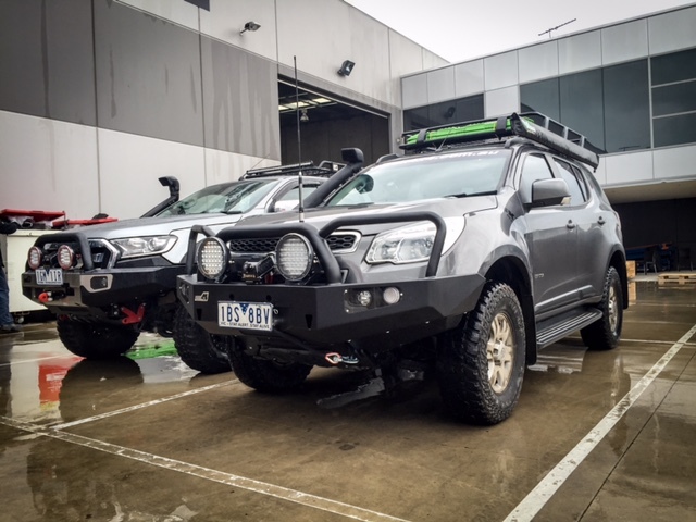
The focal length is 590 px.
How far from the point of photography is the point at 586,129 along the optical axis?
17.8 metres

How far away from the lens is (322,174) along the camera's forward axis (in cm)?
665

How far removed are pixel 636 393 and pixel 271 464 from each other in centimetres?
248

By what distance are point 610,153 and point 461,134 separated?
14.5 m

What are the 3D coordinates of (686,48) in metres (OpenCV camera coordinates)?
(9.36, -5.87, 16.20)

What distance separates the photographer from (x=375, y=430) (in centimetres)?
327

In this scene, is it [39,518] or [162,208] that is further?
[162,208]

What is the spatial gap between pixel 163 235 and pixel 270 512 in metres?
3.09

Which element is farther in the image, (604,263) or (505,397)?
(604,263)

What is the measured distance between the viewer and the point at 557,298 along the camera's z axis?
4.22m

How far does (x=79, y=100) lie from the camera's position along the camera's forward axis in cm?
1023

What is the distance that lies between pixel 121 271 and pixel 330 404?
1.99 meters

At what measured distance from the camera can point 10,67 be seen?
922 cm

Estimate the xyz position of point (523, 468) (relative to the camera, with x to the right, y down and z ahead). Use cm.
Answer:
(79, 93, 264)

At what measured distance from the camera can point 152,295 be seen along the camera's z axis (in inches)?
187

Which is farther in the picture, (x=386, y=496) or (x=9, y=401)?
(x=9, y=401)

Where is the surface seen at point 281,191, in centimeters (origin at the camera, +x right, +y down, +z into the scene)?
(-64, -66, 564)

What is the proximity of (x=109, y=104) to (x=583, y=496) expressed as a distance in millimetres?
10610

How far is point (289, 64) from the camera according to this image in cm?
1515

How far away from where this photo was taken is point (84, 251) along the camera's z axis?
183 inches

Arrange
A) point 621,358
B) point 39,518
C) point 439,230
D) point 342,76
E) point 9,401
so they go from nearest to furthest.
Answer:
point 39,518 → point 439,230 → point 9,401 → point 621,358 → point 342,76

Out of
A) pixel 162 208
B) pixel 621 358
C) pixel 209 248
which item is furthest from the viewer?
pixel 162 208

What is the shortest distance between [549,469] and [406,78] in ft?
63.4
